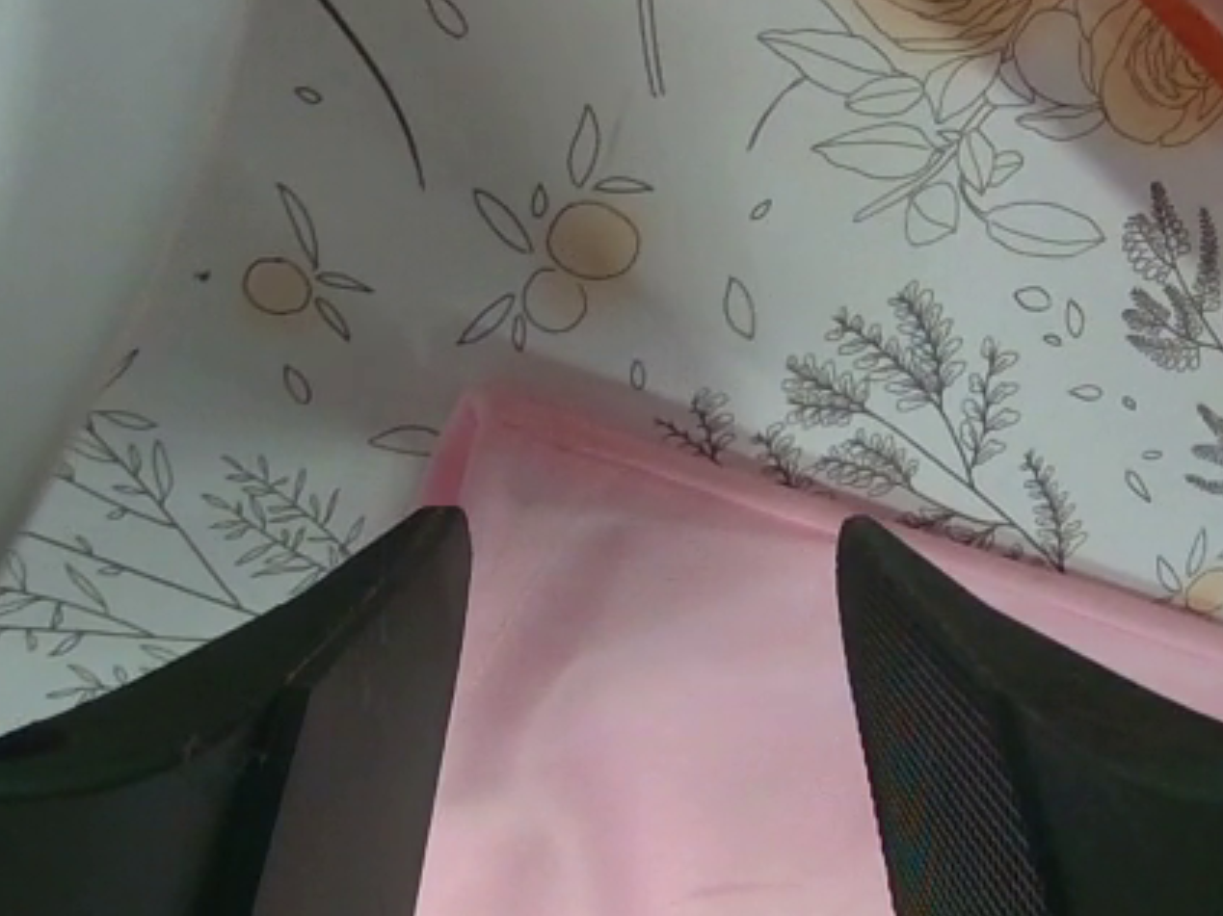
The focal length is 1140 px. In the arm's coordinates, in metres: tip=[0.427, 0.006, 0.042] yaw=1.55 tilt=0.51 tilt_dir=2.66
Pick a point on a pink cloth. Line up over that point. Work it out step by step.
Pink cloth: at (654, 902)
Where the gripper would land: (606, 455)
Error right in the image ≈ 0.009 m
Error up in the image ≈ -0.100 m
Image right, in the arm's axes = (cos(yaw), sin(yaw)) = (cos(1.55), sin(1.55)) = (0.021, 1.000)
Image up, in the arm's axes = (-sin(yaw), cos(yaw)) = (-1.000, 0.021)
Move = error right * image right + error up * image up = 0.009 * (0.021, 1.000) + (-0.100) * (-1.000, 0.021) = (0.100, 0.007) m
Target = tip + move = (0.427, 0.006) + (0.100, 0.007) = (0.527, 0.013) m
Distance to move = sqrt(0.100^2 + 0.007^2) = 0.100 m
Lined up before the move (within 0.02 m)? 0.100 >= 0.02, so no
